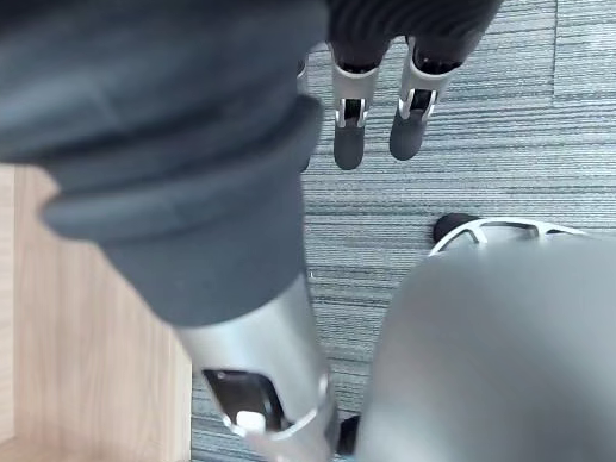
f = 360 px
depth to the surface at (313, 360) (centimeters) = 7
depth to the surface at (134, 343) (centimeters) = 61
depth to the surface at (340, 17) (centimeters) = 7
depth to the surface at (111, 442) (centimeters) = 61
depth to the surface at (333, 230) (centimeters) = 60
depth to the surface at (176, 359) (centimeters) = 63
